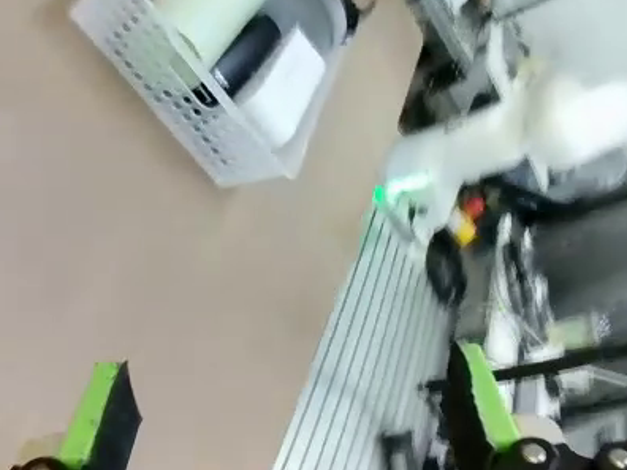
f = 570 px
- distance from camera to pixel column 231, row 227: 0.489 m
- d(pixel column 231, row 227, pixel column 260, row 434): 0.179 m
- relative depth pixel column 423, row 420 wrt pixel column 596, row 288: -2.020 m
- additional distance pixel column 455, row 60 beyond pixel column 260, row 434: 1.466 m
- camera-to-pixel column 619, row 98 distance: 0.810 m
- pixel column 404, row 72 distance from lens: 0.912 m
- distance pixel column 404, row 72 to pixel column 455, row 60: 1.129 m
